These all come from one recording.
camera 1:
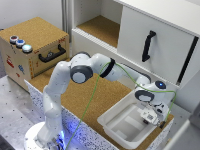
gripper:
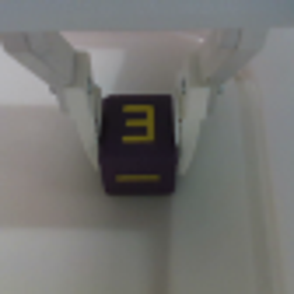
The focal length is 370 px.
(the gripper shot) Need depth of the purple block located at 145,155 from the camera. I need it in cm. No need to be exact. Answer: 17
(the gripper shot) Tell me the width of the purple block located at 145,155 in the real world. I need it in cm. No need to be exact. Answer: 3
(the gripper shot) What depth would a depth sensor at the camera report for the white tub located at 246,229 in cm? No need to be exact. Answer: 16
